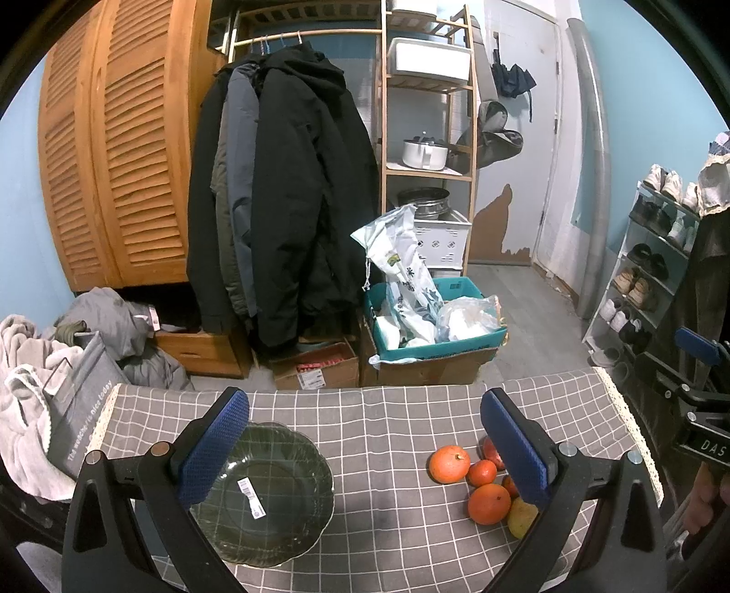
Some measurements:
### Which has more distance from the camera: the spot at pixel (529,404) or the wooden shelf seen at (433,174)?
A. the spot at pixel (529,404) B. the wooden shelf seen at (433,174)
B.

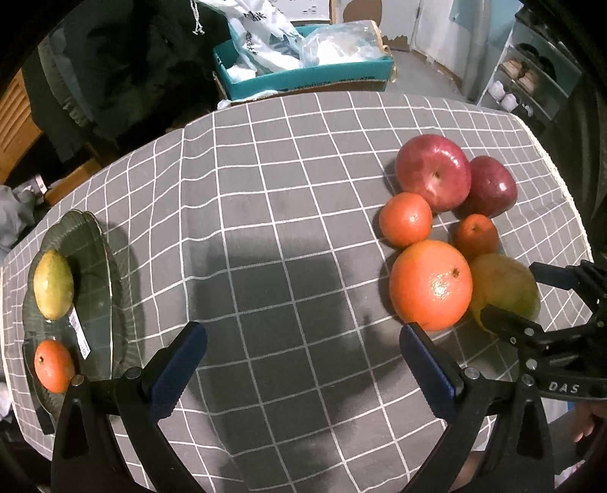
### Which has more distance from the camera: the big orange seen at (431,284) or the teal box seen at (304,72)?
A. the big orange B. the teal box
B.

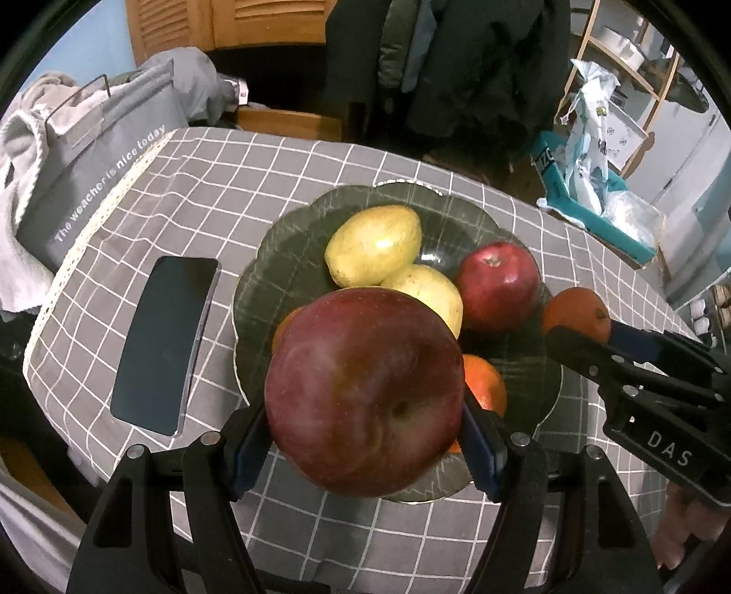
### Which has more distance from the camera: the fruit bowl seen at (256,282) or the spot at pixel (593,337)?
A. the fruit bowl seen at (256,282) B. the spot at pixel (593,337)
A.

